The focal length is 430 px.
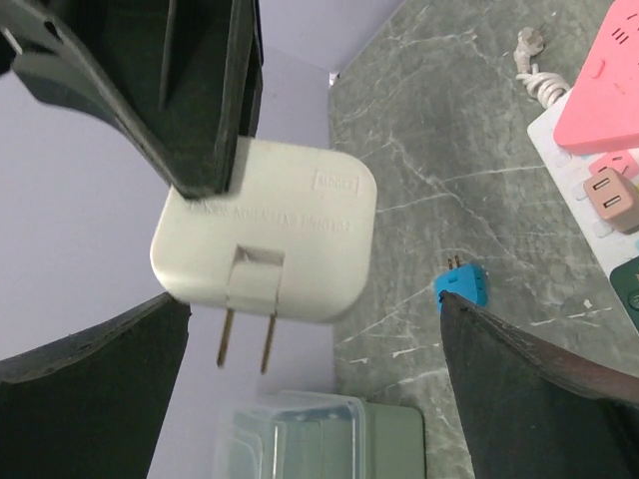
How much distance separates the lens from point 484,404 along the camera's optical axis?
102 millimetres

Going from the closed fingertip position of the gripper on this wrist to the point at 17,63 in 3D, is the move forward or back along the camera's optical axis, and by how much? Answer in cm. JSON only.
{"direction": "forward", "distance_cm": 3.0}

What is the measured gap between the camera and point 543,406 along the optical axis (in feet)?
0.242

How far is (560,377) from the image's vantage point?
7.2 centimetres

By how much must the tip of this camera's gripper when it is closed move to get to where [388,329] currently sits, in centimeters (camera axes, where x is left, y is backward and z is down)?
(-10.6, -49.1, 11.6)

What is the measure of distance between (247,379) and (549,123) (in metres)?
0.539

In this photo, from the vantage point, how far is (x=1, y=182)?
59.4 cm

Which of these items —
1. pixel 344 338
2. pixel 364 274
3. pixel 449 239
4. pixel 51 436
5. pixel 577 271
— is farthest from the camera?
pixel 344 338

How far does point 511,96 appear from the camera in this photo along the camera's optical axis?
1.701ft

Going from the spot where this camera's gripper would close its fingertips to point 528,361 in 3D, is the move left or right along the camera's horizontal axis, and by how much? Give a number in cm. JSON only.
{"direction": "right", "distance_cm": 4.2}

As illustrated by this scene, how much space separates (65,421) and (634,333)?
0.423 meters

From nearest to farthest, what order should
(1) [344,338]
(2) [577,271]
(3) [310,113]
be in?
(2) [577,271], (1) [344,338], (3) [310,113]

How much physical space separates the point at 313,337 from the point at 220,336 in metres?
0.166

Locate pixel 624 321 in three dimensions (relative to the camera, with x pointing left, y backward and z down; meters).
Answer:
(-0.267, -0.365, 0.072)

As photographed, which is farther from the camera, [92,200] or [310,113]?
[310,113]

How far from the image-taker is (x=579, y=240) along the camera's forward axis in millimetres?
413

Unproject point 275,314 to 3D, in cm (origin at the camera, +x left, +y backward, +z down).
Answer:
(1.3, -13.0, 2.3)

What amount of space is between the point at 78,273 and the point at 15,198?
0.435 ft

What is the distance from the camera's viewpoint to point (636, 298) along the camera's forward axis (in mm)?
280

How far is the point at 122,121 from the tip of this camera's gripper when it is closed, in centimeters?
9.3

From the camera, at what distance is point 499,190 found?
509mm

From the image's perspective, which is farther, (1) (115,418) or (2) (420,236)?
(2) (420,236)

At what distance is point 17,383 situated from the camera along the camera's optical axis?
0.068 metres

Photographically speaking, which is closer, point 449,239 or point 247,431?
point 247,431

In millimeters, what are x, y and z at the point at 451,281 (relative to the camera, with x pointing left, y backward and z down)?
(-165, -530, 53)

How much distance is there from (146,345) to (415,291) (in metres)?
0.526

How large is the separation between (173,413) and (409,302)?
0.365m
